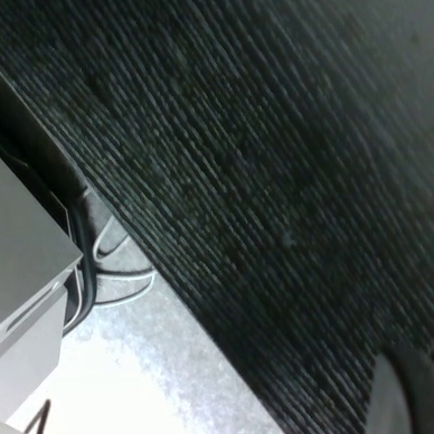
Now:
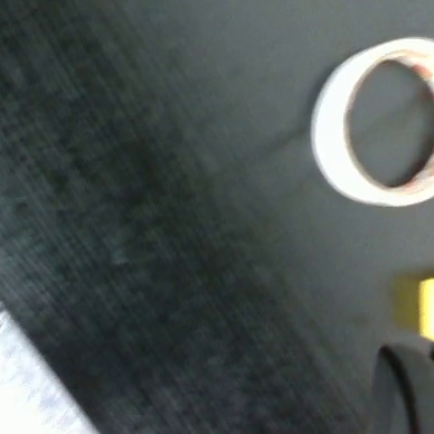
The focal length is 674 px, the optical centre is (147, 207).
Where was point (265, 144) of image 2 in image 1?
out of view
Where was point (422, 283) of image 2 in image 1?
out of view
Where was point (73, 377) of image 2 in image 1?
[242, 360]
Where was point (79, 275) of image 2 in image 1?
[247, 258]
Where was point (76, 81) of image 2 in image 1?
[241, 57]
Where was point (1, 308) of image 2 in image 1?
[170, 291]
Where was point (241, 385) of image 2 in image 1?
hidden
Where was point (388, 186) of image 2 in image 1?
out of view
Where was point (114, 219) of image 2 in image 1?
[282, 200]
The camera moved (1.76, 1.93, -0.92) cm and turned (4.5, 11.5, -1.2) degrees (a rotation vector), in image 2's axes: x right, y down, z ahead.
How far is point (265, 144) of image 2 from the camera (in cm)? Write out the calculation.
Match in image 1: out of view, so can't triangulate
Depth ≈ 40.1 cm
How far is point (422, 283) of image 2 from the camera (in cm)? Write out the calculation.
Match in image 1: out of view, so can't triangulate
Depth ≈ 43.5 cm
